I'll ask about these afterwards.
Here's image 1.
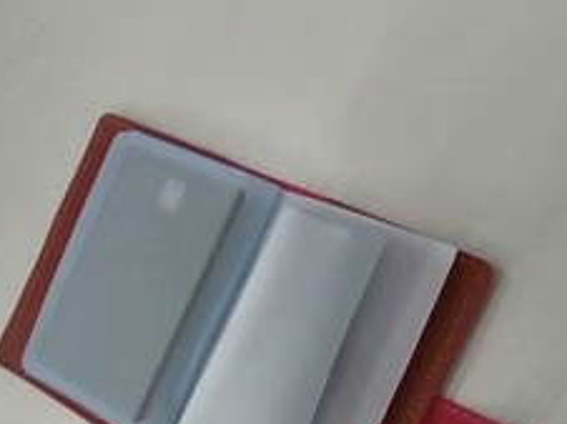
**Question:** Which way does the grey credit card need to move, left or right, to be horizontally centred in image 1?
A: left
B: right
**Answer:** B

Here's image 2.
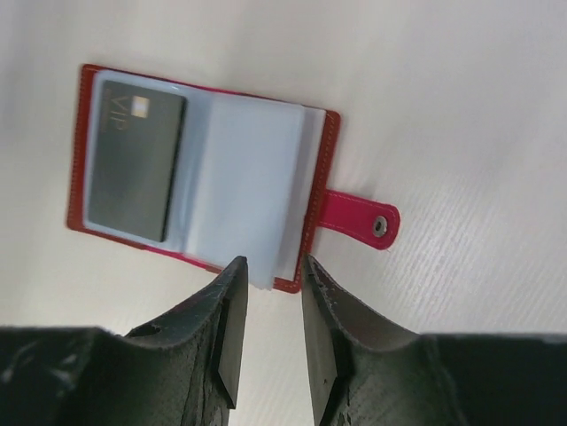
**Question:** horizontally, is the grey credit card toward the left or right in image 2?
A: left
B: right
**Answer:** A

